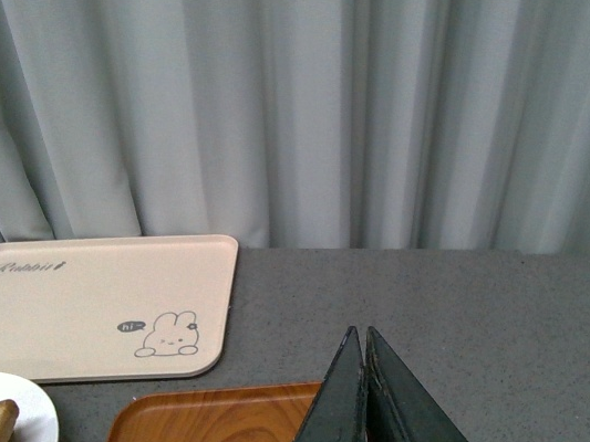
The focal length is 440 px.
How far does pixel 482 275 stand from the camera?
1.959ft

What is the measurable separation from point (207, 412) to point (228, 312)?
149 mm

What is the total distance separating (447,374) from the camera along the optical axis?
17.50 inches

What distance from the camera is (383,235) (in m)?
0.671

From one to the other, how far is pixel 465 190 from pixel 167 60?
43.5 centimetres

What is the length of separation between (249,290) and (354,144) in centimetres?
24.5

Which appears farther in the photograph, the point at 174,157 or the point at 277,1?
the point at 174,157

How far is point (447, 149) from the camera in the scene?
0.622 metres

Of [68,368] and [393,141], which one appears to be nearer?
[68,368]

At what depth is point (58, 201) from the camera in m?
0.650

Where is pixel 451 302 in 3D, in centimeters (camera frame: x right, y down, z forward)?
(19.9, 10.4, 54.9)

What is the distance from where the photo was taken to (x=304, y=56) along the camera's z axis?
54.3 centimetres

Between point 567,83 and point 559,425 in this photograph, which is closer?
point 559,425

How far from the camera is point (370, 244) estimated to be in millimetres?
689

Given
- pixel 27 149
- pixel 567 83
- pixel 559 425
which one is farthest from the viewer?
pixel 27 149

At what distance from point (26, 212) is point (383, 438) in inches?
27.75

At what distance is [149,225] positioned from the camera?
2.223 feet

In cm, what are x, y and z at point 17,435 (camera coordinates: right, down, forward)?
(-23.9, 18.5, 37.9)

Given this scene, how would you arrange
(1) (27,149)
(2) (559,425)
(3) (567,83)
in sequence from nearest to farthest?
(2) (559,425), (3) (567,83), (1) (27,149)

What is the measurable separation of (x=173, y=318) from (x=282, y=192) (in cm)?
23.6

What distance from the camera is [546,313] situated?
1.720 ft

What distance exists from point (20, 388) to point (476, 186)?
591mm

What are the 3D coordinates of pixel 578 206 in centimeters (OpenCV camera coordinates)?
(41.4, -2.2, 62.3)
